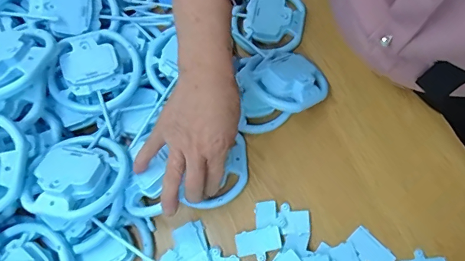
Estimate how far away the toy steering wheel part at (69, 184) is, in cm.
43.5
